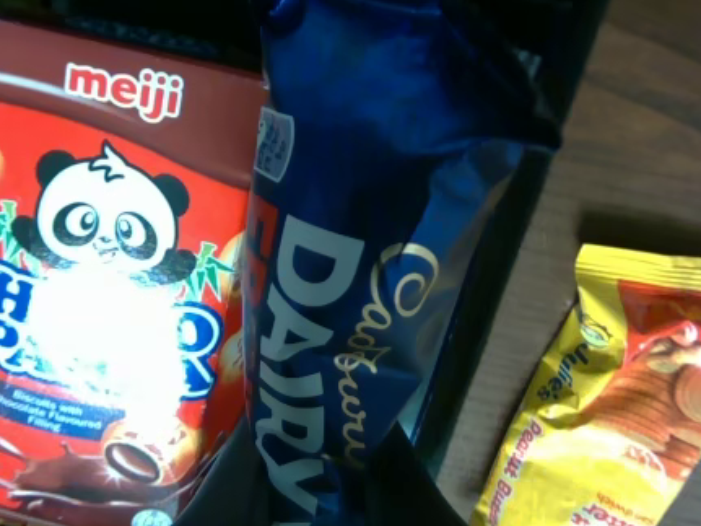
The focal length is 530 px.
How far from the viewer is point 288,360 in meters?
0.07

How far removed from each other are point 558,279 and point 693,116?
0.185ft

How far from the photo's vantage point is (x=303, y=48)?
0.200 ft

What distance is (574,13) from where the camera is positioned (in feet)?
0.44

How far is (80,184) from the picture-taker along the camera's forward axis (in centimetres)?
10.2

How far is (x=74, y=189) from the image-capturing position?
4.03 inches

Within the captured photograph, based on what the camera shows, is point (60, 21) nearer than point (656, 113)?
Yes

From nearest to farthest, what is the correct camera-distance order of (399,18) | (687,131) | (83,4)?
(399,18)
(83,4)
(687,131)

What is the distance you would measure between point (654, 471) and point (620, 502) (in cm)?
1.4

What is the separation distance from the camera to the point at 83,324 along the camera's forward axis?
4.41 inches

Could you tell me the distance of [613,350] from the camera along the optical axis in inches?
5.98

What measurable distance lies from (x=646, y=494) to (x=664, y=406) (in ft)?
0.09

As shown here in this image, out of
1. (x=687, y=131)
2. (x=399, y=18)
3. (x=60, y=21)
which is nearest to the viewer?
(x=399, y=18)

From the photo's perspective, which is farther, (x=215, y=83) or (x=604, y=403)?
(x=604, y=403)

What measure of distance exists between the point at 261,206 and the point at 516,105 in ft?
0.11

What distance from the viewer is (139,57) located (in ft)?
0.31

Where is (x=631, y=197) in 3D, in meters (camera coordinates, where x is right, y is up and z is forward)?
(0.080, 0.019, 0.157)

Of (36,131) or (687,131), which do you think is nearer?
(36,131)

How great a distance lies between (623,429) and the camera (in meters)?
0.15

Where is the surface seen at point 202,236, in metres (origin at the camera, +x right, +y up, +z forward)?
(-0.031, 0.005, 0.108)

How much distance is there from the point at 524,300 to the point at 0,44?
15.1 centimetres

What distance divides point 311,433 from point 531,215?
112 millimetres

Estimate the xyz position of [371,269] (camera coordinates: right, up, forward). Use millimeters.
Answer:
(2, -1, 61)
